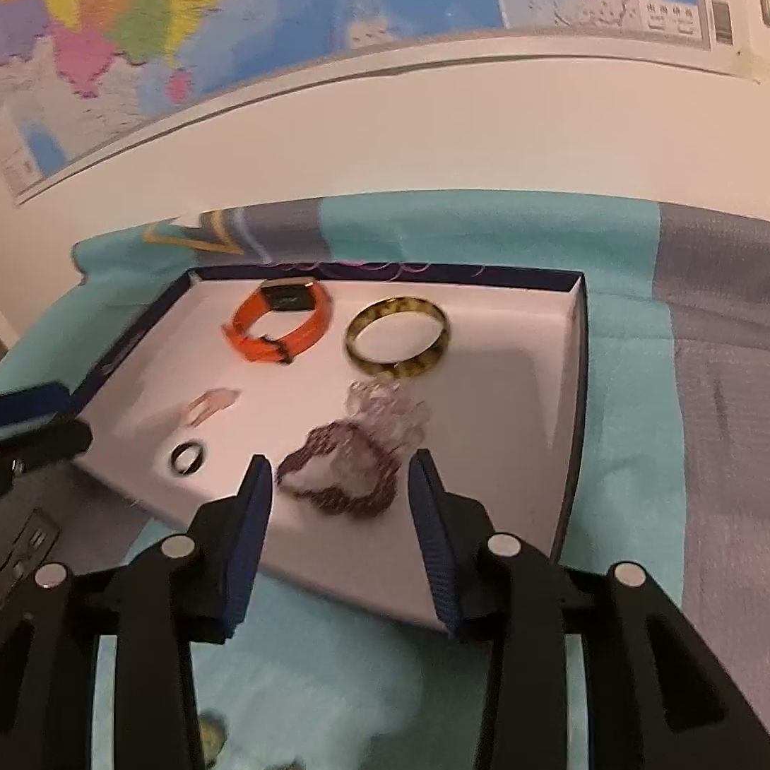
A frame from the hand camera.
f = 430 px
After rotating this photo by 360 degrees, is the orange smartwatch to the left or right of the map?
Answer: Right.
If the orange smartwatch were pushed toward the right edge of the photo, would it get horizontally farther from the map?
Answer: Yes.
